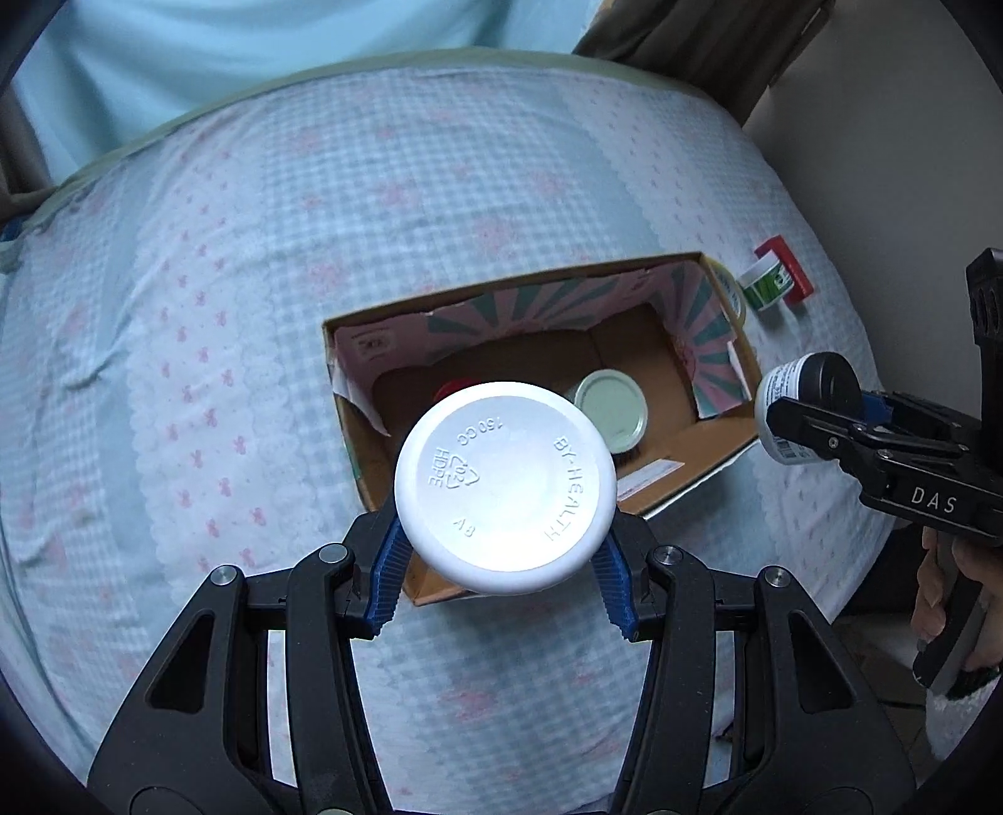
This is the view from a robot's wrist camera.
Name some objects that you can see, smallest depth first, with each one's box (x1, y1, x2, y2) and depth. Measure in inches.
- light green jar: [565, 369, 649, 455]; 12.1 in
- cardboard box: [323, 255, 760, 605]; 14.5 in
- tape roll: [706, 257, 747, 327]; 15.4 in
- red object: [755, 235, 814, 306]; 16.7 in

